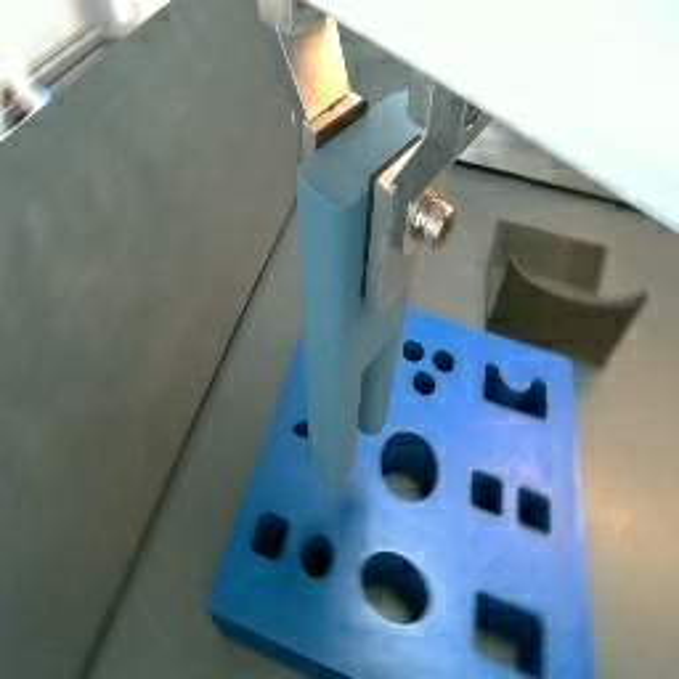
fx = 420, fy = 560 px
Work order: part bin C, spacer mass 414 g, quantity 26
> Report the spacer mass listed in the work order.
The spacer mass listed is 414 g.
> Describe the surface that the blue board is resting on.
It is resting on a smooth, plain grey surface.
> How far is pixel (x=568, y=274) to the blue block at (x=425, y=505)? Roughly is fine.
About 0.30 metres.
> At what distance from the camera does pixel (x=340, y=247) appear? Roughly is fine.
I'd say 0.12 metres.
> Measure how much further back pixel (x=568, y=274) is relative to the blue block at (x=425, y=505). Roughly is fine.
0.17 metres farther.
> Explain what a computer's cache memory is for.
Cache memory keeps frequently used data close to the processor so it can be accessed faster.
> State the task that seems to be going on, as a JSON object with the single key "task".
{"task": "inserting a two-pronged part into matching holes in a blue board"}
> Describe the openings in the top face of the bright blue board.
The top face has holes of several shapes, including large round ones, small round ones and squarish ones.
